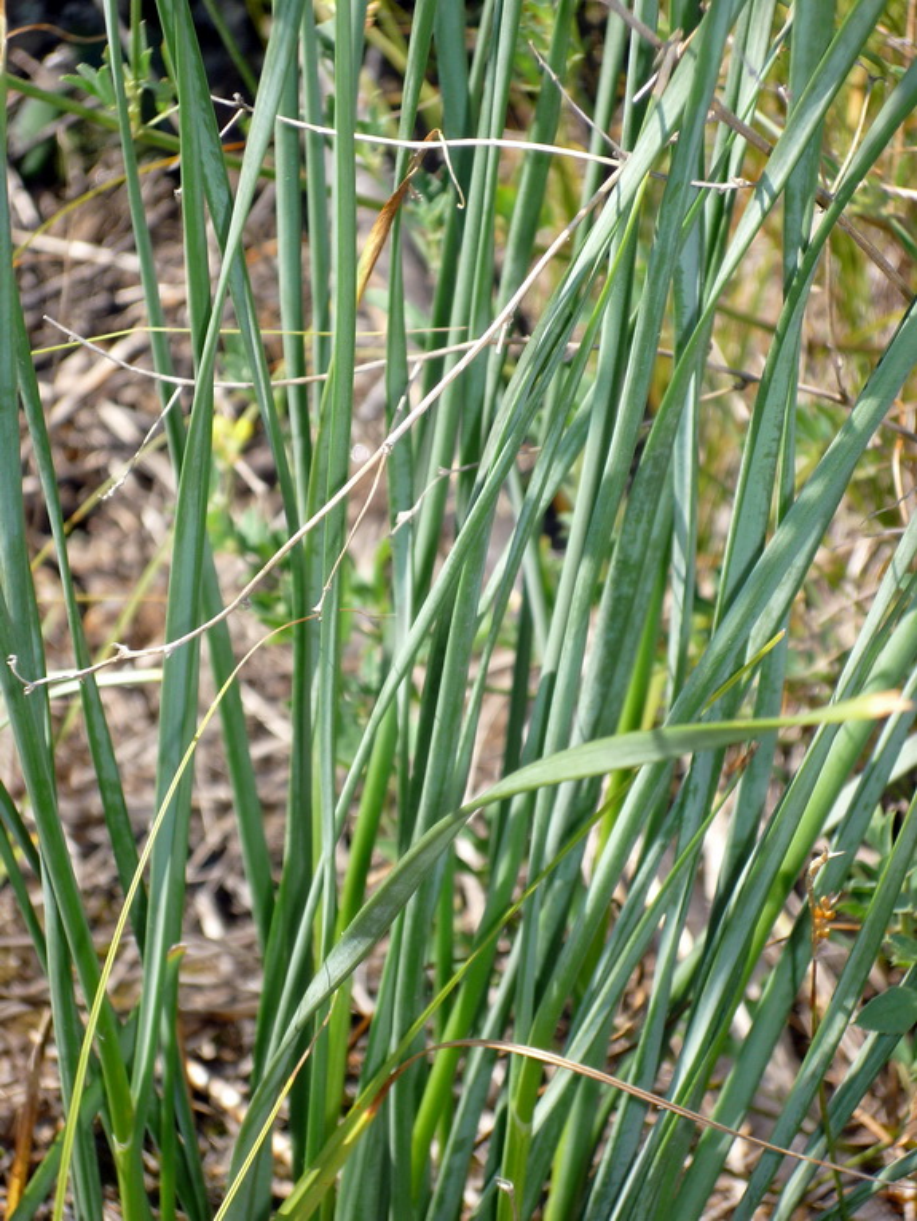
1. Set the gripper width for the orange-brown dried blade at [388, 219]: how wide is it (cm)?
0.4cm.
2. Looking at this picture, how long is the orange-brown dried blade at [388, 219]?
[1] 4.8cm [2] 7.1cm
1
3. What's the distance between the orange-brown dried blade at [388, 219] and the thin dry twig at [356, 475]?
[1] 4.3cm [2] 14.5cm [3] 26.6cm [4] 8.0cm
4
